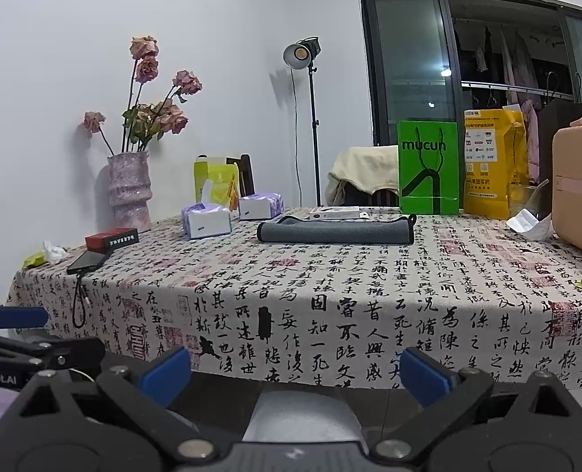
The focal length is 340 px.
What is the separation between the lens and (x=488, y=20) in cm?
256.1

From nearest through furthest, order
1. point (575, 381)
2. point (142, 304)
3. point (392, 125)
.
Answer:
point (575, 381)
point (142, 304)
point (392, 125)

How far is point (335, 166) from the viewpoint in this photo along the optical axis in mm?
1780

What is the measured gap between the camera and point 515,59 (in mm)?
2581

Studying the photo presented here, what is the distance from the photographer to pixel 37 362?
0.124m

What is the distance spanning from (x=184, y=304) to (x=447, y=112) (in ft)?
7.809

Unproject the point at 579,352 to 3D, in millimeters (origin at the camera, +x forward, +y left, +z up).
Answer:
(261, -331, -123)

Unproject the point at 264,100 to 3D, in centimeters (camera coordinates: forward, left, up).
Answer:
(195.9, 16.6, 84.0)

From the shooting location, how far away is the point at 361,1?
2073 millimetres

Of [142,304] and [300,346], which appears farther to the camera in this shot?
[142,304]

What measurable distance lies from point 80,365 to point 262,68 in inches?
82.07

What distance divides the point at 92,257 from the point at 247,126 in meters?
1.344

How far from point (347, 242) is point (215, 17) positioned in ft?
4.841

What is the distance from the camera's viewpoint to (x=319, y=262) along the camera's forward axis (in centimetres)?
49.7

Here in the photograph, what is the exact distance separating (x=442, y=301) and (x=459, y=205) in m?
0.746

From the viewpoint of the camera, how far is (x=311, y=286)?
0.397 metres

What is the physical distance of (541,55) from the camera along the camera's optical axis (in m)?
2.552

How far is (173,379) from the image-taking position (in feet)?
0.352

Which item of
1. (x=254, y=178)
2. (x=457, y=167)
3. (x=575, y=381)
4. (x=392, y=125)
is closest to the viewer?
(x=575, y=381)

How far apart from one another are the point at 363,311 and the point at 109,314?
0.410m

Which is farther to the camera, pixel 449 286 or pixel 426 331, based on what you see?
pixel 449 286

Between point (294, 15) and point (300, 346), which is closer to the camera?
point (300, 346)

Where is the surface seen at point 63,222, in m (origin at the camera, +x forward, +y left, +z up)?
(0.766, 0.619, 0.053)
